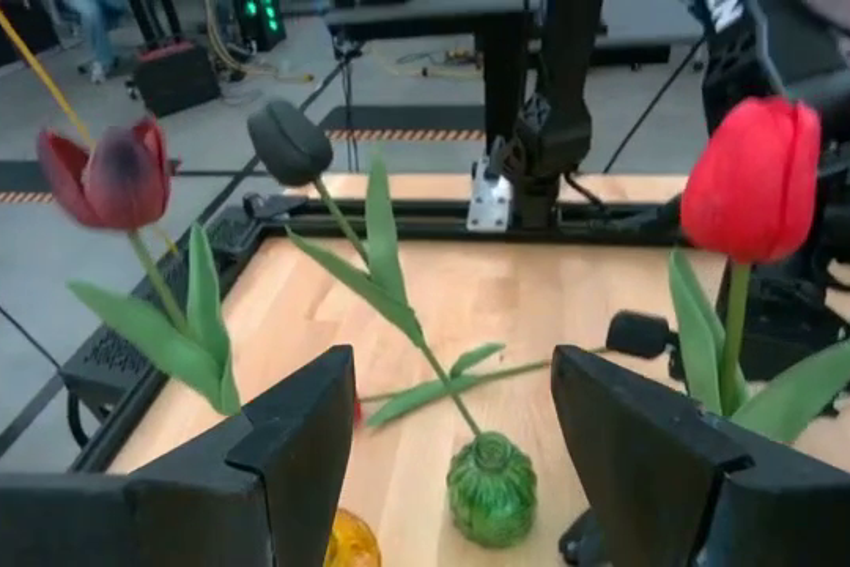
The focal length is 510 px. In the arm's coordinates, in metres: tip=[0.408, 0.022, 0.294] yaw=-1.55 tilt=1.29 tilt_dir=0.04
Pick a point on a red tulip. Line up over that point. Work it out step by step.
Red tulip: at (748, 196)
Going straight down, the gripper lands: below the picture
Offset right in the picture: about 0.085 m
Offset up in the picture: about 0.050 m
Picture right, in the arm's axes = (cos(yaw), sin(yaw)) = (cos(-1.55), sin(-1.55)) = (0.021, -1.000)
Picture up, in the arm's axes = (-sin(yaw), cos(yaw)) = (1.000, 0.021)
Move = offset right * picture right + offset up * picture up = 0.085 * (0.021, -1.000) + 0.050 * (1.000, 0.021) = (0.052, -0.084) m
New position = tip + move = (0.408, 0.022) + (0.052, -0.084) = (0.460, -0.062) m
Length of the move = sqrt(0.052^2 + (-0.084)^2) = 0.099 m
Lined up to begin with (within 0.02 m)? 0.099 >= 0.02, so no
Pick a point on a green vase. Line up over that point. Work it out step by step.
Green vase: at (490, 478)
Going straight down, the gripper lands: below the picture
Offset right in the picture: about 0.024 m
Offset up in the picture: about 0.126 m
Picture right, in the arm's axes = (cos(yaw), sin(yaw)) = (cos(-1.55), sin(-1.55)) = (0.021, -1.000)
Picture up, in the arm's axes = (-sin(yaw), cos(yaw)) = (1.000, 0.021)
Move = offset right * picture right + offset up * picture up = 0.024 * (0.021, -1.000) + 0.126 * (1.000, 0.021) = (0.127, -0.021) m
New position = tip + move = (0.408, 0.022) + (0.127, -0.021) = (0.535, 0.001) m
Length of the move = sqrt(0.127^2 + (-0.021)^2) = 0.129 m
Lined up to begin with (within 0.02 m)? 0.129 >= 0.02, so no
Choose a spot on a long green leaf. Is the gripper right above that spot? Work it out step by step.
Long green leaf: at (395, 312)
Going straight down, the gripper lands: below the picture
Offset right in the picture: about -0.027 m
Offset up in the picture: about 0.152 m
Picture right, in the arm's axes = (cos(yaw), sin(yaw)) = (cos(-1.55), sin(-1.55)) = (0.021, -1.000)
Picture up, in the arm's axes = (-sin(yaw), cos(yaw)) = (1.000, 0.021)
Move = offset right * picture right + offset up * picture up = -0.027 * (0.021, -1.000) + 0.152 * (1.000, 0.021) = (0.151, 0.030) m
New position = tip + move = (0.408, 0.022) + (0.151, 0.030) = (0.559, 0.052) m
Length of the move = sqrt(0.151^2 + 0.030^2) = 0.154 m
Lined up (within 0.02 m)? 0.154 >= 0.02, so no
